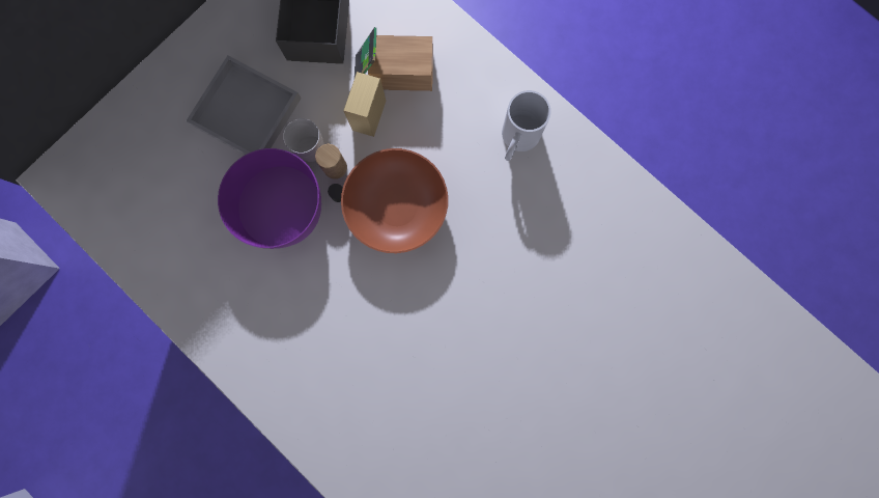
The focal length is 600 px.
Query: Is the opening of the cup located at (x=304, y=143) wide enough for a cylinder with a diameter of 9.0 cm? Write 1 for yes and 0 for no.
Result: 0
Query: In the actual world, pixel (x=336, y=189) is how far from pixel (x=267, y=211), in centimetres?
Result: approx. 12.2 cm
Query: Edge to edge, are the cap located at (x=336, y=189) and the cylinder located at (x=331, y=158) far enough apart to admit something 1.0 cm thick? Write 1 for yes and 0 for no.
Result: 1
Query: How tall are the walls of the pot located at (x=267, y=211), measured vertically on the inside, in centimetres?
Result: approx. 6.4 cm
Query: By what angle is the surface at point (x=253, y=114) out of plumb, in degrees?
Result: approx. 90°
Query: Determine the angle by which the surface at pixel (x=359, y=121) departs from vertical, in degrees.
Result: approx. 0°
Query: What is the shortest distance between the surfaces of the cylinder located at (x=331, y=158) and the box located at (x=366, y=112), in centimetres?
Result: approx. 5.0 cm
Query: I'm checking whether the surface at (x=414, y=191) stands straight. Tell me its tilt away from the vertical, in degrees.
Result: approx. 85°
